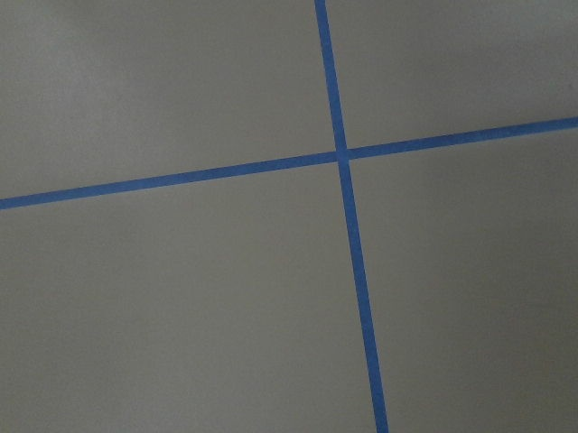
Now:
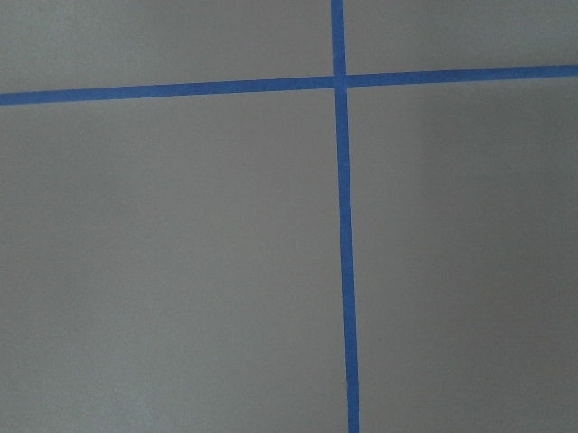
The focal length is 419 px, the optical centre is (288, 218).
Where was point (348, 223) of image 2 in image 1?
[363, 286]
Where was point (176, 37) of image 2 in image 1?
[192, 130]
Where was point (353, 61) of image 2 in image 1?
[353, 136]
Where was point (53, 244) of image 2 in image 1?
[88, 328]
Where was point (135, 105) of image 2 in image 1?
[158, 194]
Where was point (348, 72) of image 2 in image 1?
[348, 146]
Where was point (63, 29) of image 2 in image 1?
[93, 132]
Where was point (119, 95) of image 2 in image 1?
[144, 185]
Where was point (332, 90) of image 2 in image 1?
[336, 164]
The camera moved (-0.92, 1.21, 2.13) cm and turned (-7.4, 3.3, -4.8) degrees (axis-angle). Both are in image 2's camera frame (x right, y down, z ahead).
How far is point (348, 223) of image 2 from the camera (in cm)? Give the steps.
In image 1: (363, 286)
Lens distortion: small
Corrected for the turn = (363, 286) rotated by (7.4, -3.3, 4.8) degrees = (334, 236)
Disparity in x = 334 - 348 = -14 px
Pixels from centre = 334 - 288 = 46 px
Depth = (focal length * move right - pixels from centre * move ahead) / disparity = (419 * (-0.92) - 46 * 2.13) / (-14) = (-385.48 - 97.98) / (-14) = -483.46 / (-14) = 34.5 cm
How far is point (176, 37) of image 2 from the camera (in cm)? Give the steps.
In image 1: (192, 130)
Lens distortion: small
Corrected for the turn = (192, 130) rotated by (7.4, -3.3, 4.8) degrees = (173, 61)
Disparity in y = 61 - 37 = 24 px
Pixels from centre = 61 - 218 = -157 px
Depth = (focal length * move down - pixels from centre * move ahead) / disparity = (419 * 1.21 - (-157) * 2.13) / 24 = (506.99 - (-334.41)) / 24 = 841.4 / 24 = 35.1 cm
